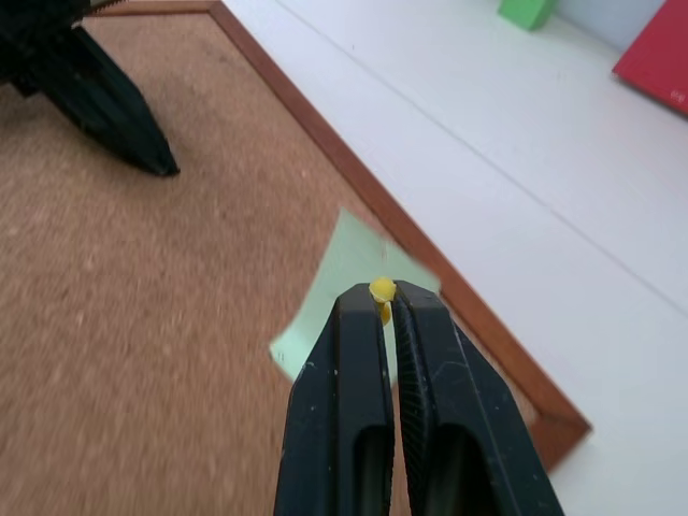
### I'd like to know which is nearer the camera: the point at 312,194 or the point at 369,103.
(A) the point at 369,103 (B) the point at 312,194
(B) the point at 312,194

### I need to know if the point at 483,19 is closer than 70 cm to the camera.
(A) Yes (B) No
(A) Yes

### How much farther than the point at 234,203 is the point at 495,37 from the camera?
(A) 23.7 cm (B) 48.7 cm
(A) 23.7 cm

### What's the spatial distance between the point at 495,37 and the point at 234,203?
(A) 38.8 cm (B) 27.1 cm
(A) 38.8 cm

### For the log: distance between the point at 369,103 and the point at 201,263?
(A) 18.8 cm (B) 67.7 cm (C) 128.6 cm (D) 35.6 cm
(A) 18.8 cm

